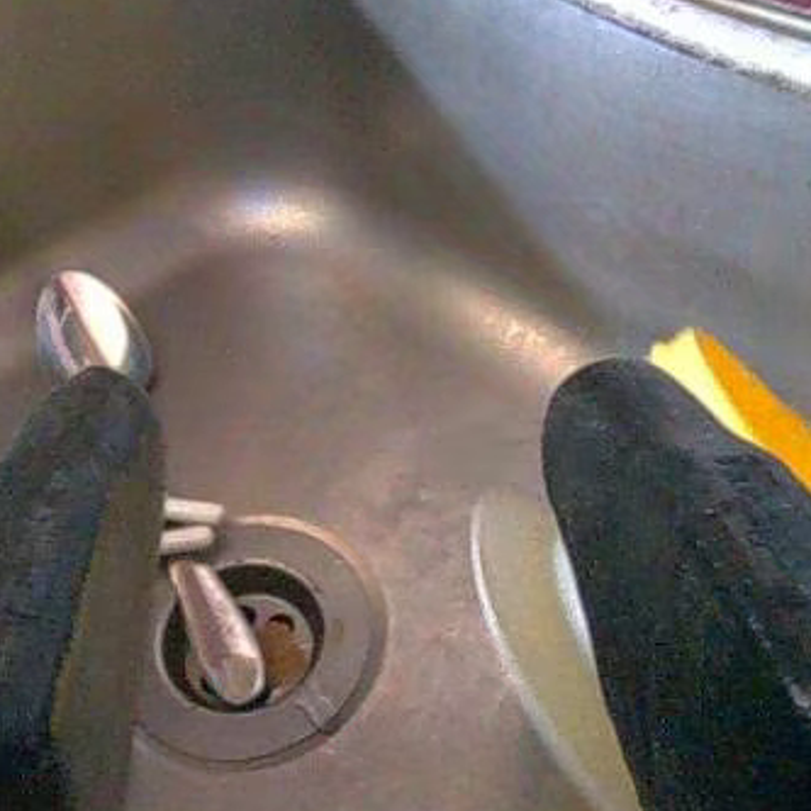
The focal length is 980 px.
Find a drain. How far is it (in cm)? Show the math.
Position in the image: (288, 573)
Endpoints: (247, 764), (283, 518)
Size in pixels = sqrt((283 - 247)^2 + (764 - 518)^2) = 249 px
Physical size ≈ 7.9 cm
Depth = focal length * physical size / size in pixels = 980 * 7.9 / 249 = 31.1 cm
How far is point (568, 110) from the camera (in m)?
0.272
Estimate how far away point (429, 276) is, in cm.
35.9
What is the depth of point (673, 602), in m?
0.071
